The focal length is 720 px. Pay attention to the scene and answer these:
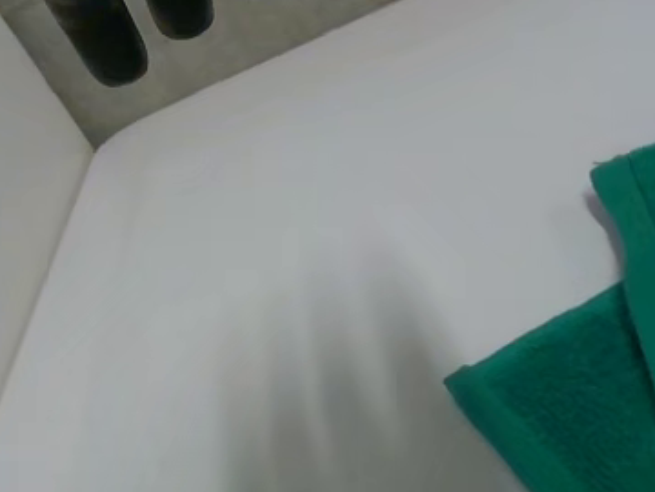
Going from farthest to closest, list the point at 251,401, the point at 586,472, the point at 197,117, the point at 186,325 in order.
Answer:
the point at 197,117 → the point at 186,325 → the point at 251,401 → the point at 586,472

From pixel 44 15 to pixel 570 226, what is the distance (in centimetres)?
56.5

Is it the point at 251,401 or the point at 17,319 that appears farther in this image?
the point at 17,319

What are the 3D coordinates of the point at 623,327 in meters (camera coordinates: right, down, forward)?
(0.103, 0.028, 0.240)

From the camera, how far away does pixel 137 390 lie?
1.181 feet

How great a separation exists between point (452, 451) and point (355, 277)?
0.128 metres

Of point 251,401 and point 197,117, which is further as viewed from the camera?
point 197,117

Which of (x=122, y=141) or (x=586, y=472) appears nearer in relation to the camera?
(x=586, y=472)

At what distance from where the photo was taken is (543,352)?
245mm

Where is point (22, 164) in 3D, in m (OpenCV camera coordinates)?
(-0.235, -0.063, 0.578)

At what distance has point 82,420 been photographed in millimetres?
362

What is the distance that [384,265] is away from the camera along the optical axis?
35.0 centimetres

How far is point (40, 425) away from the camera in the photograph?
376 mm

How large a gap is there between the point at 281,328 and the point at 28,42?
19.05 inches

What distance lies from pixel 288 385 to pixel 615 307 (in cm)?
14.0

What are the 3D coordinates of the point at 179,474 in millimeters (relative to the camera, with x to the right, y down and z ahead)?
(-60, 93, 297)

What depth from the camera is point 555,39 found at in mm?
476

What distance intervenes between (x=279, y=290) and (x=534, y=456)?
18.4cm

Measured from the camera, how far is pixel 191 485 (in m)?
0.288

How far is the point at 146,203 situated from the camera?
553mm

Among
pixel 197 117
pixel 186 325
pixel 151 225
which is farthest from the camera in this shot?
pixel 197 117

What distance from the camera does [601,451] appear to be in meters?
0.210

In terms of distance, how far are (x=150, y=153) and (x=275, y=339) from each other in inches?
13.82
